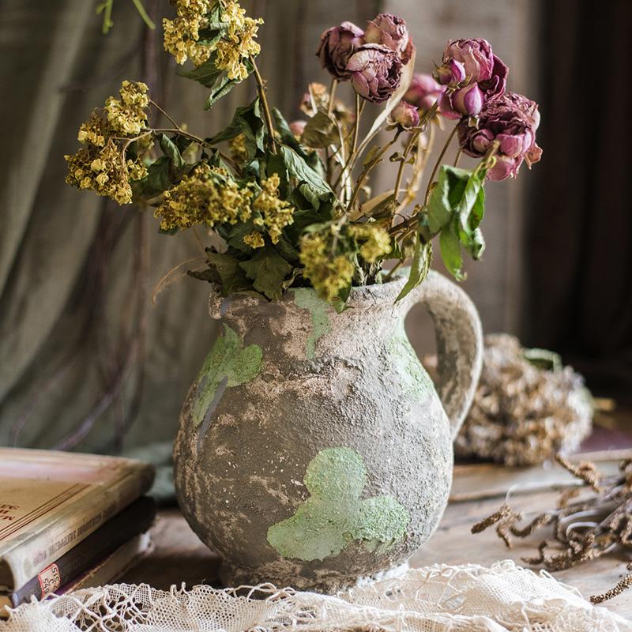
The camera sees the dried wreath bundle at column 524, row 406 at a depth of 1247 millimetres.
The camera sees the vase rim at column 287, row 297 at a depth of 882 millimetres.
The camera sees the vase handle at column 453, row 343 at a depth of 1014 millimetres.
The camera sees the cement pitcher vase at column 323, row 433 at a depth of 877 millimetres.
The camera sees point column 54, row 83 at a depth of 1162 millimetres.
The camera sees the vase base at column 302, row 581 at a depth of 903 millimetres.
